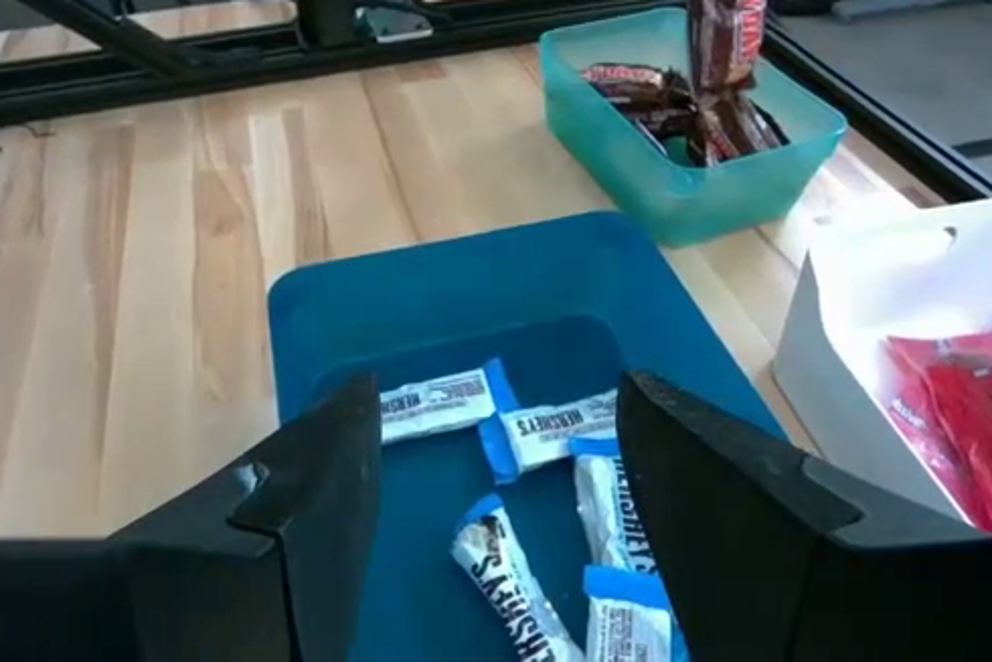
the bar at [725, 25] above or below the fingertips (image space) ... above
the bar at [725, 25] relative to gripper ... 15 cm to the right, 7 cm up, 31 cm forward
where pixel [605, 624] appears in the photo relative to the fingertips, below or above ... below
